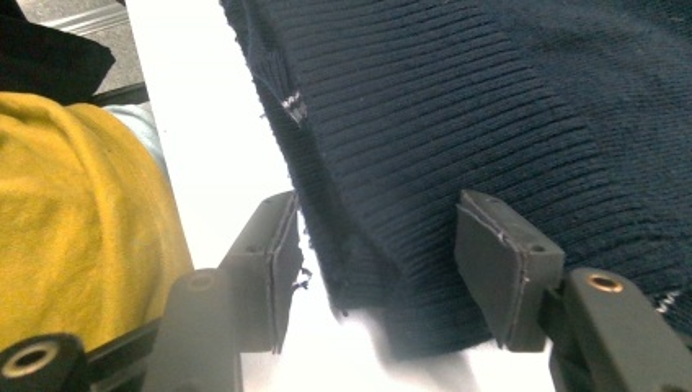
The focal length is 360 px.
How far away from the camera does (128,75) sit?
1.016m

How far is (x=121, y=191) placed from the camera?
21.7 centimetres

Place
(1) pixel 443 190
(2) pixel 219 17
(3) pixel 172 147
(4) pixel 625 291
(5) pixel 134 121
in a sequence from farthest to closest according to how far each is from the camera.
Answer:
1. (5) pixel 134 121
2. (2) pixel 219 17
3. (3) pixel 172 147
4. (1) pixel 443 190
5. (4) pixel 625 291

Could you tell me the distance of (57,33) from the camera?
1.116 ft

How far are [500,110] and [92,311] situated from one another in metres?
0.209

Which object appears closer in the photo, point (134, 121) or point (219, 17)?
point (219, 17)

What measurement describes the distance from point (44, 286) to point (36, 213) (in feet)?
0.132

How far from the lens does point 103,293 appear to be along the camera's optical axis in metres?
0.183

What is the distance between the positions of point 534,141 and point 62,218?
8.95 inches

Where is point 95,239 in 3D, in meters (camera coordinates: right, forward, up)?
(-0.137, 0.193, -0.024)

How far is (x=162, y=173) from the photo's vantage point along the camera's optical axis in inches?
9.89

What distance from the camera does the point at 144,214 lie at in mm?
217

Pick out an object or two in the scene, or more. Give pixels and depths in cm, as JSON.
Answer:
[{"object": "person", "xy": [74, 213], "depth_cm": 19.4}, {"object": "ribbed hem", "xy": [456, 105], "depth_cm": 11.5}]

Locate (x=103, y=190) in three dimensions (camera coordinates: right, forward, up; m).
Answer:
(-0.144, 0.210, 0.003)

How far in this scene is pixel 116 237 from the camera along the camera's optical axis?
195 mm

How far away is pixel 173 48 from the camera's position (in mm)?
153

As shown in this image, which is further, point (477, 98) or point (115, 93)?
point (115, 93)

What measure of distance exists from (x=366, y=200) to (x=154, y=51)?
0.392 feet
